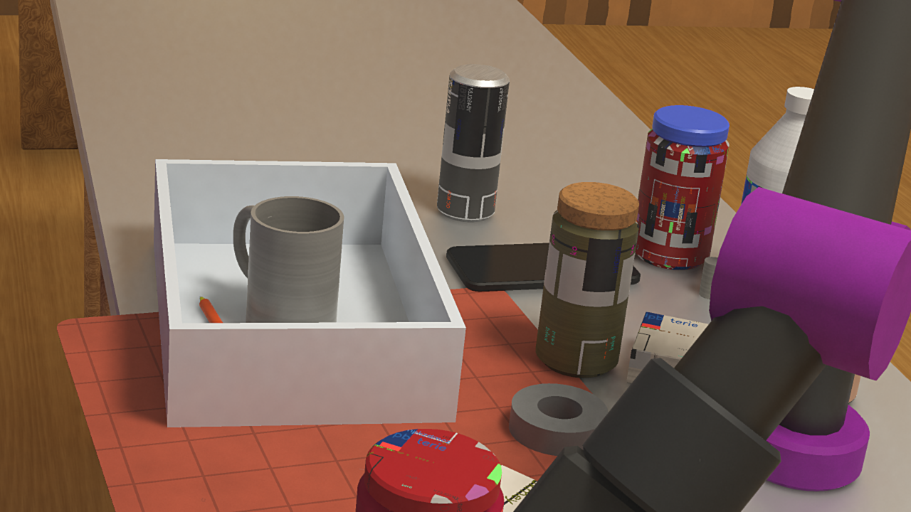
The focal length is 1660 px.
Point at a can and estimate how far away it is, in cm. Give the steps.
Location: (472, 142)
Edges: (465, 221), (480, 64)
Span in pixels = sqrt((480 - 465)^2 + (221 - 64)^2) = 158 px
Actual span: about 14.1 cm
Depth = focal length * actual span / span in pixels = 1660 * 14.1 / 158 = 148.1 cm
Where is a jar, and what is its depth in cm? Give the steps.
Location: (681, 186)
Edges: (667, 268), (694, 106)
Span in pixels = sqrt((694 - 667)^2 + (268 - 106)^2) = 164 px
Actual span: about 14.1 cm
Depth = focal length * actual span / span in pixels = 1660 * 14.1 / 164 = 142.7 cm
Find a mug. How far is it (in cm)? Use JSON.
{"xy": [290, 259], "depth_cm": 121.4}
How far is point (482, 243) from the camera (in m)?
1.454
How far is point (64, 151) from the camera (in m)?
3.228
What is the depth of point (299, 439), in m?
1.128
